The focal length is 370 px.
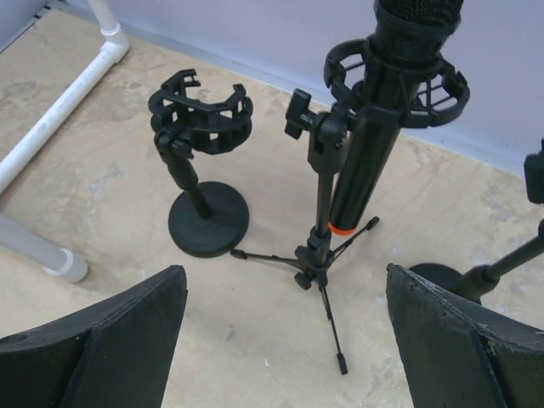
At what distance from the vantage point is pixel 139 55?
67.0 centimetres

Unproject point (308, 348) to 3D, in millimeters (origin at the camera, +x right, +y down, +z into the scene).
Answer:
(43, 170, 432)

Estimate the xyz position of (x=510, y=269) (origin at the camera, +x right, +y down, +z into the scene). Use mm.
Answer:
(184, 50, 273)

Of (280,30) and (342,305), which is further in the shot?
(280,30)

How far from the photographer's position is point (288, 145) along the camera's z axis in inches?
22.08

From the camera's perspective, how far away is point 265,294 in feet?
1.525

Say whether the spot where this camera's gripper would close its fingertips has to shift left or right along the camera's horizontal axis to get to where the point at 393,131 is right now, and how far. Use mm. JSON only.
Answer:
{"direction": "right", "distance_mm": 82}

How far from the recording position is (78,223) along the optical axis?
531mm

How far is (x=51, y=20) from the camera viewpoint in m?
0.730

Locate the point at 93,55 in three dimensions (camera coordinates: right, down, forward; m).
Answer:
(-0.319, -0.266, 0.678)

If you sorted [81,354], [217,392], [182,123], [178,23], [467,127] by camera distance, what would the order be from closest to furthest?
[81,354] < [182,123] < [217,392] < [467,127] < [178,23]

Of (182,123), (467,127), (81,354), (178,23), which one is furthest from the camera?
(178,23)

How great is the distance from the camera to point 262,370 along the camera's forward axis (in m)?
0.427

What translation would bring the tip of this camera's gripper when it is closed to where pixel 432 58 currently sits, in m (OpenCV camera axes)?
(0.092, -0.117, 0.072)

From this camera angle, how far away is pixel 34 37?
71.2cm

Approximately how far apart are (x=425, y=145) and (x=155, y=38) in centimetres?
51.6

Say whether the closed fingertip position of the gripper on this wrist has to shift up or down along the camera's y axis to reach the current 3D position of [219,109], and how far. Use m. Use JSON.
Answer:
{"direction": "up", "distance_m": 0.118}

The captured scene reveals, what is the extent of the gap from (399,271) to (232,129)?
26.6 cm

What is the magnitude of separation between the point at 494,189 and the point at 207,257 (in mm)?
408

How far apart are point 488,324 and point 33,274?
1.847ft

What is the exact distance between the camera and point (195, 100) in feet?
1.186

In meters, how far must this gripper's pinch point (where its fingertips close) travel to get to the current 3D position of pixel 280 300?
0.326

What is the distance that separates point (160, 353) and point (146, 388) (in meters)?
0.012

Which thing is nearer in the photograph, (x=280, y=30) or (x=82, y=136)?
(x=280, y=30)

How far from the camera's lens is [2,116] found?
630 mm

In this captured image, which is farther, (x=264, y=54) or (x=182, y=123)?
(x=264, y=54)

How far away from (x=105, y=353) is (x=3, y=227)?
34.8 centimetres
